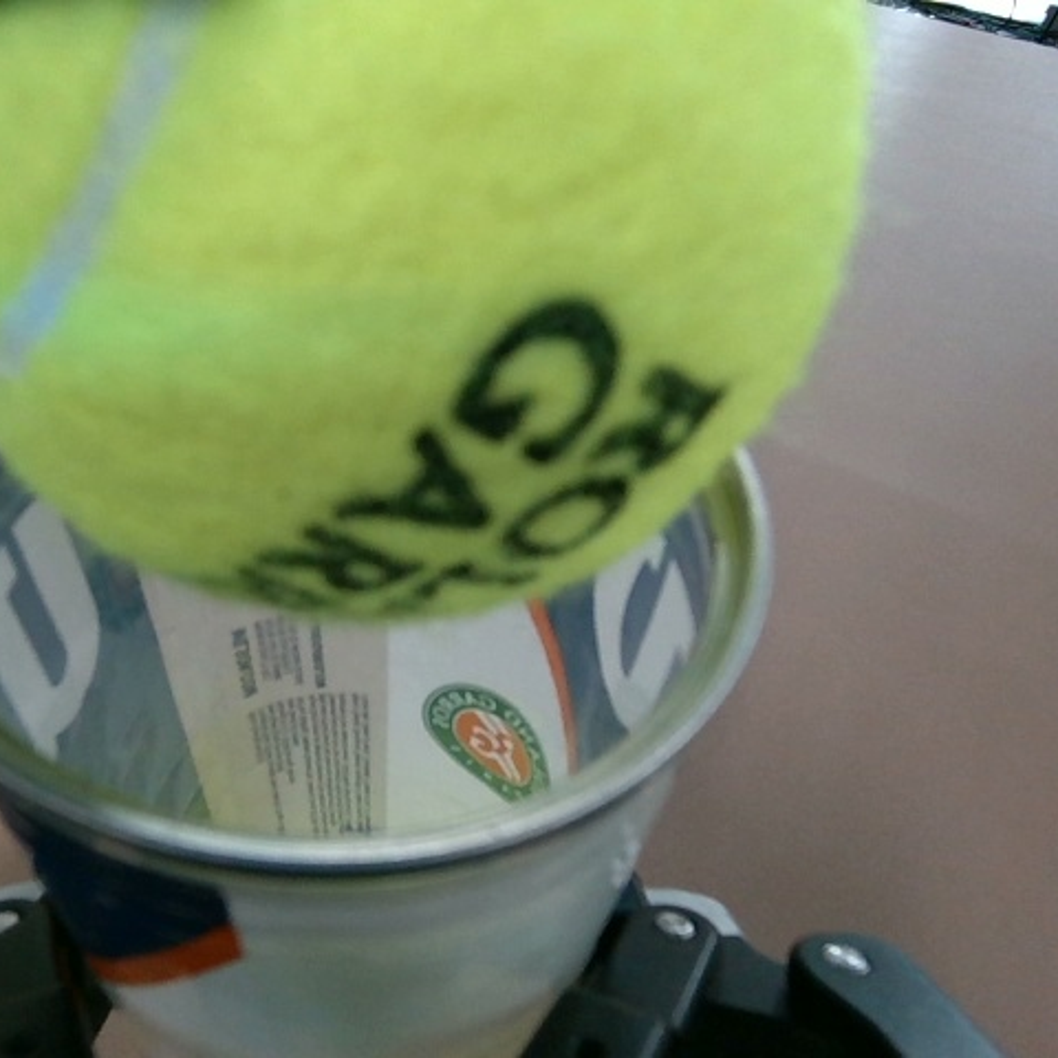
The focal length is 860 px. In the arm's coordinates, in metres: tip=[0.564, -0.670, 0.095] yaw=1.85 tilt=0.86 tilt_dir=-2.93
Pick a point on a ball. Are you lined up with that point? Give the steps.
Ball: at (364, 287)
Spot straight below the gripper: (354, 1005)
Offset right in the picture ≈ -0.001 m
Offset up in the picture ≈ -0.018 m (measured parallel to the ground, though from here the point appears above the landing spot)
Picture right, in the arm's axes = (cos(yaw), sin(yaw)) = (cos(1.85), sin(1.85)) = (-0.276, 0.961)
Picture up, in the arm's axes = (-sin(yaw), cos(yaw)) = (-0.961, -0.276)
Move = offset right × picture right + offset up × picture up = -0.001 × (-0.276, 0.961) + (-0.018) × (-0.961, -0.276) = (0.018, 0.004) m
New position = tip + move = (0.564, -0.670) + (0.018, 0.004) = (0.582, -0.666) m
Length of the move = √(0.018² + 0.004²) = 0.018 m
Lined up (within 0.02 m)? 0.018 < 0.02, so yes
